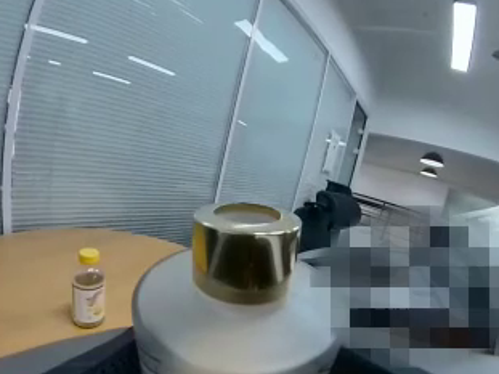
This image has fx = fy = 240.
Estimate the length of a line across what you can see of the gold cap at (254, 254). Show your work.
Physical size ~ 2.5 cm
Edge pixels: (192, 247), (295, 259)
Size in the image = sqrt((295 - 192)**2 + (259 - 247)**2) = 104 px
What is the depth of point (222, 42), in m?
1.181
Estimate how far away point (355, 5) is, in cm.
215.4
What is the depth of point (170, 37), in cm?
97.2
